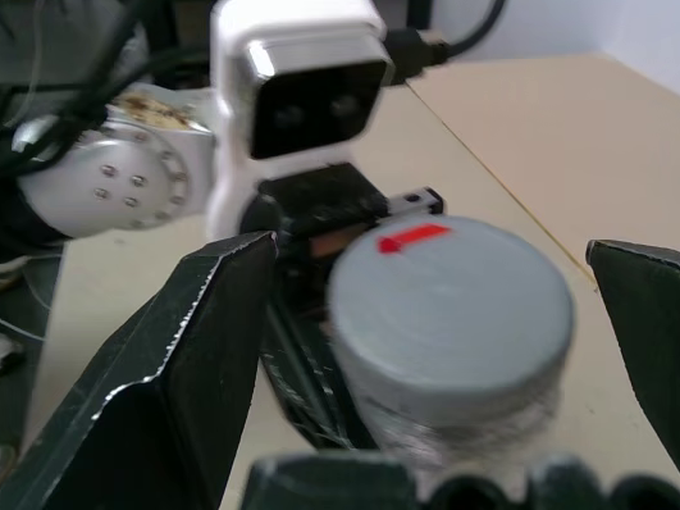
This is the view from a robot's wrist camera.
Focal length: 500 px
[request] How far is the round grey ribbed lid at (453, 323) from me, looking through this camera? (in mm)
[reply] 84 mm, roughly.
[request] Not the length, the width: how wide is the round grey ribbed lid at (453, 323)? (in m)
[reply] Looks like 0.043 m.
